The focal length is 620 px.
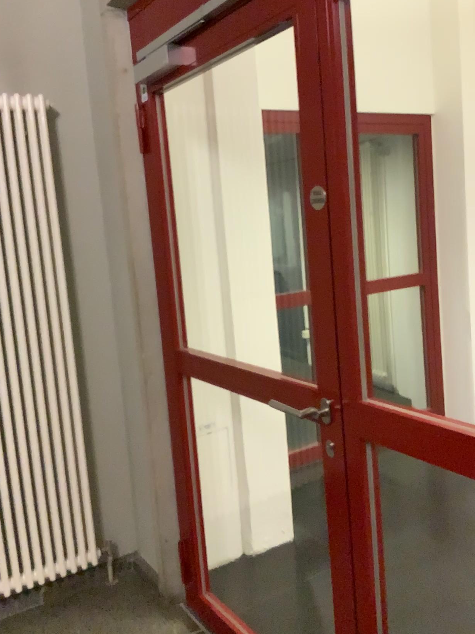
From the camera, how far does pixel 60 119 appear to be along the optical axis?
8.60 feet

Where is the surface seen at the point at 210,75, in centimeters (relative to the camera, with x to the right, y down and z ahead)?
(-12, -103, 261)

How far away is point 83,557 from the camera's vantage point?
8.91 ft

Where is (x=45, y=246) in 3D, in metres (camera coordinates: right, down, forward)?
(-0.77, -0.29, 2.50)

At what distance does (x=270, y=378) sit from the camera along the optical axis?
177cm

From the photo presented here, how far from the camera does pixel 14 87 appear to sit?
251cm

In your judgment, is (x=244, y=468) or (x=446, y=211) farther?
(x=446, y=211)

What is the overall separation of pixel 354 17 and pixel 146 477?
3.17 m

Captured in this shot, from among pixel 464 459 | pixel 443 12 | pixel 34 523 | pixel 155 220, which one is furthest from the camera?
pixel 443 12

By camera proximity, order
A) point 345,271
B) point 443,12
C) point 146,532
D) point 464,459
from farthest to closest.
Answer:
point 443,12
point 146,532
point 345,271
point 464,459

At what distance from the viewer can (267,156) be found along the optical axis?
3307mm

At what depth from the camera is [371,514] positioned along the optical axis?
159 cm

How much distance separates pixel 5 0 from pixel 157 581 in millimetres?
2482

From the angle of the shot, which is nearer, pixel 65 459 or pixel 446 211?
pixel 65 459

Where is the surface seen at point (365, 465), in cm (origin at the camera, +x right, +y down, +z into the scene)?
(32, 37, 155)

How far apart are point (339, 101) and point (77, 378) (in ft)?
5.98

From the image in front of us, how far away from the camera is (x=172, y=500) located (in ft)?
8.36

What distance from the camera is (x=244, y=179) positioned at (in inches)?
109

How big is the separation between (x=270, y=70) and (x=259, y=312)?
1.57 m

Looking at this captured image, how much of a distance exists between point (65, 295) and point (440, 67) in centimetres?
294

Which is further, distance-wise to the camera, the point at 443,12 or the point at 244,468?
the point at 443,12

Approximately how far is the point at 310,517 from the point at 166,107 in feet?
7.00

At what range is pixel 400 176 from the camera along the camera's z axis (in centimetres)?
480
